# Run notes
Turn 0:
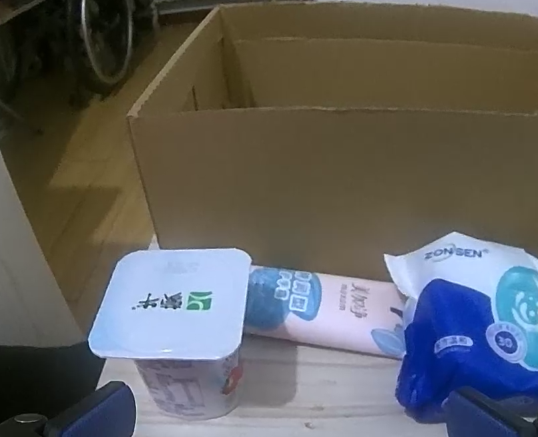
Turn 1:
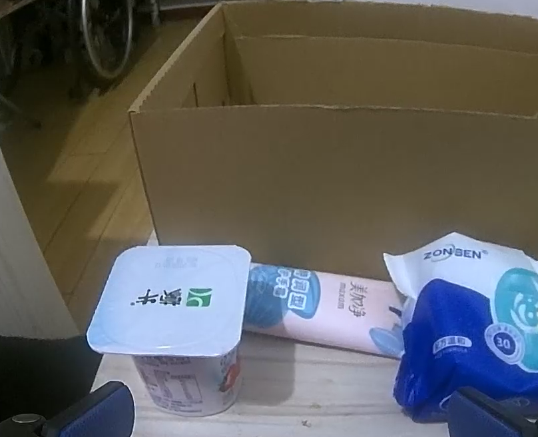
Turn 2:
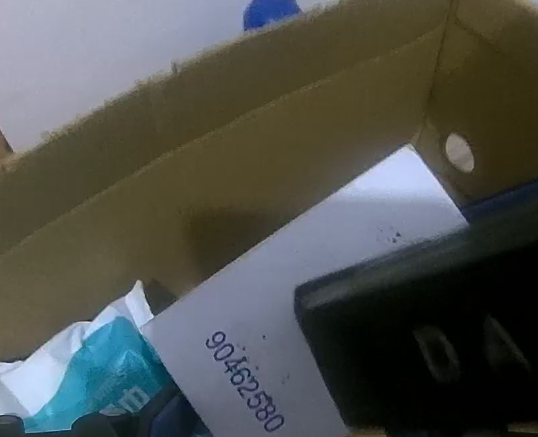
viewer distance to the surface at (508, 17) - 15.3 centimeters
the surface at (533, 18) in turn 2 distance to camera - 14.4 centimeters
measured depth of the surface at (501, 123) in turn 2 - 18.4 centimeters
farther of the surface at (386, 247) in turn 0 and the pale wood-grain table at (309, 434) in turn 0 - The surface at (386, 247) in turn 0
